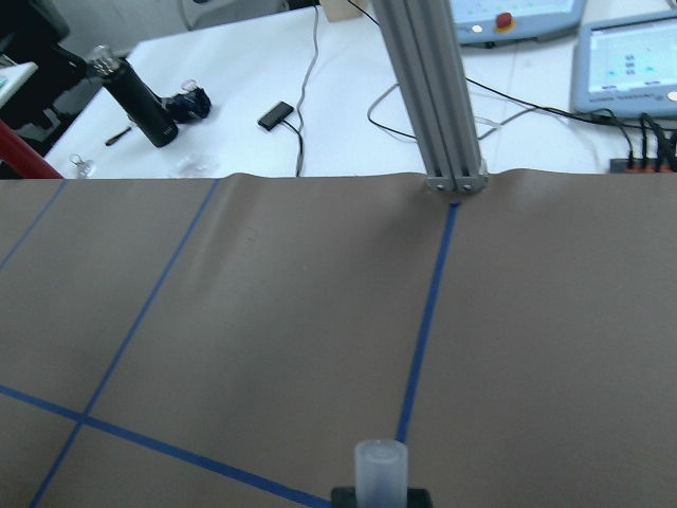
Is the dark bottle small enough across to fit a 10 cm opening? Return JSON. Answer: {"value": true}
What is the depth value of the metal post at <417, 26>, in cm? Return JSON. Answer: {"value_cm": 45.0}
